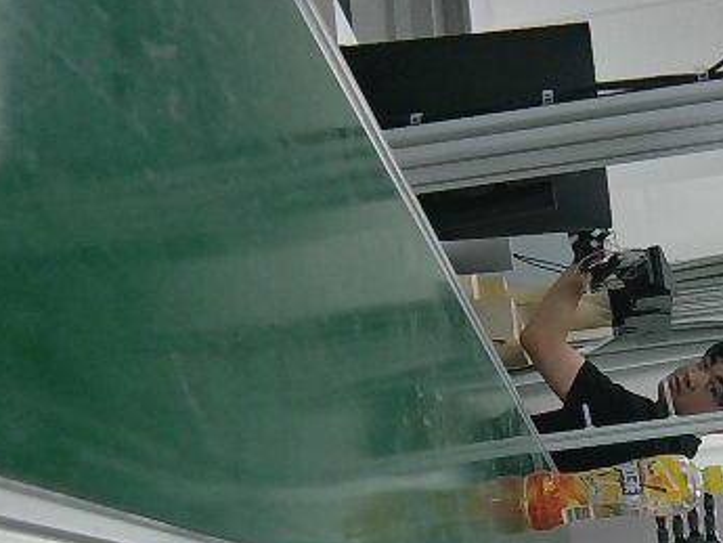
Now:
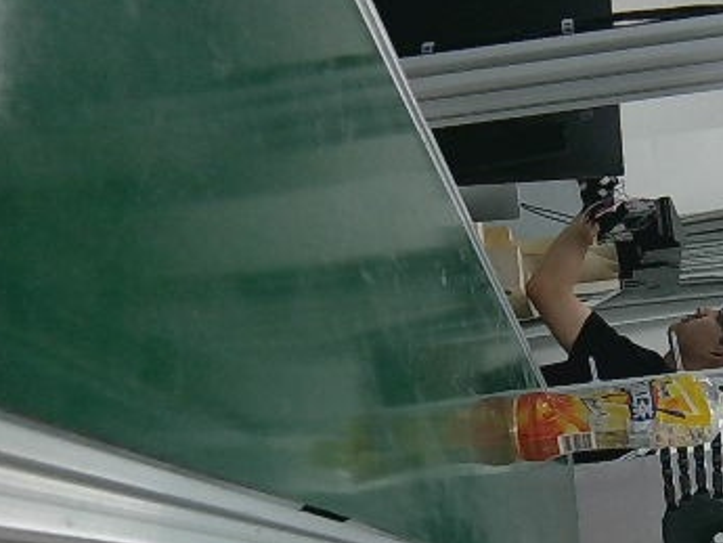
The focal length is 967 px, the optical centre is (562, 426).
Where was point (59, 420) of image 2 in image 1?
[81, 487]
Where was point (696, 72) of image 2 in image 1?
[673, 135]
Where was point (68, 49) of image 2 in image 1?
[88, 163]
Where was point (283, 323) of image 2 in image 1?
[278, 390]
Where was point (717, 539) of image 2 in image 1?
out of view
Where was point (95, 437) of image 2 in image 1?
[111, 501]
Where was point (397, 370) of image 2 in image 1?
[386, 426]
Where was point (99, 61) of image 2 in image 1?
[115, 171]
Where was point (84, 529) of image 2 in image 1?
out of view
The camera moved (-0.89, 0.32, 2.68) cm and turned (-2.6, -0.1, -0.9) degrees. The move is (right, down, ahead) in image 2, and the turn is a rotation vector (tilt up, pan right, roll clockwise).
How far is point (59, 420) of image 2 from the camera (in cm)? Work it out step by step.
Match in image 1: (81, 487)
Lens distortion: small
Without the rotation = (81, 487) rotated by (2.6, 0.1, 0.9) degrees = (83, 435)
Disparity in x = 83 - 59 = 24 px
Pixels from centre = 83 - 562 = -479 px
Depth = (focal length × move right - pixels from centre × move ahead) / disparity = (967 × (-0.89) - (-479) × 2.68) / 24 = (-860.63 - (-1283.72)) / 24 = 423.09 / 24 = 17.6 cm
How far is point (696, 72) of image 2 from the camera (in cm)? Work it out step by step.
Match in image 1: (673, 135)
Lens distortion: small
Without the rotation = (673, 135) rotated by (2.6, 0.1, 0.9) degrees = (681, 88)
Disparity in y = 88 - 72 = 16 px
Pixels from centre = 88 - 426 = -338 px
Depth = (focal length × move down - pixels from centre × move ahead) / disparity = (967 × 0.32 - (-338) × 2.68) / 16 = (309.44 - (-905.84)) / 16 = 1215.28 / 16 = 76.0 cm
